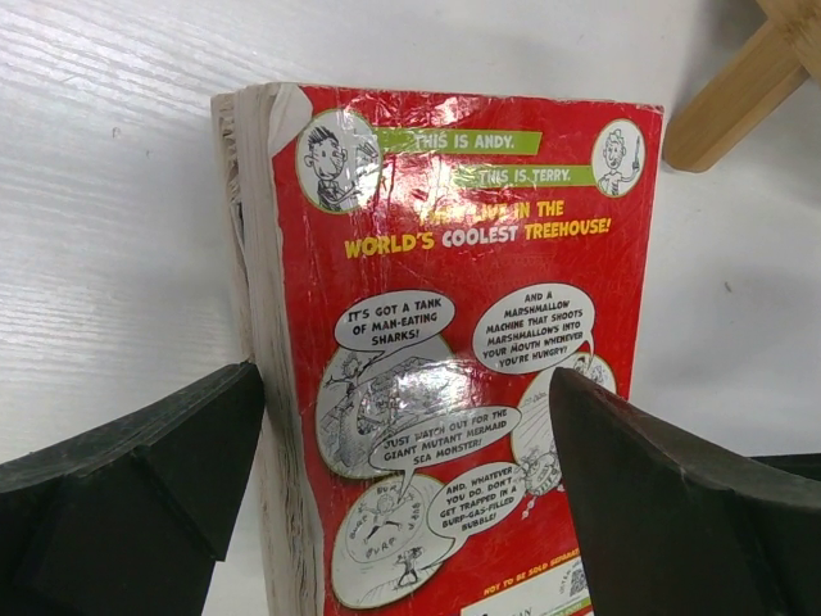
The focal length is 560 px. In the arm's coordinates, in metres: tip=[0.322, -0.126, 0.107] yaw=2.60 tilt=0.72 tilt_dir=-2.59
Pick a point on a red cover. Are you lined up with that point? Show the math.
Red cover: pixel (465, 202)
Spot straight below the gripper: (403, 375)
Error right in the image ≈ 0.016 m
Error up in the image ≈ 0.045 m
Image right, in the arm's axes = (cos(yaw), sin(yaw)) = (cos(2.60), sin(2.60)) = (-0.857, 0.516)
Image up, in the arm's axes = (-sin(yaw), cos(yaw)) = (-0.516, -0.857)
Move = error right × image right + error up × image up = 0.016 × (-0.857, 0.516) + 0.045 × (-0.516, -0.857) = (-0.037, -0.030) m
Target = tip + move = (0.322, -0.126) + (-0.037, -0.030) = (0.285, -0.156) m
Distance to move = √((-0.037)² + (-0.030)²) = 0.048 m
Lined up (within 0.02 m)? 0.048 ≥ 0.02, so no
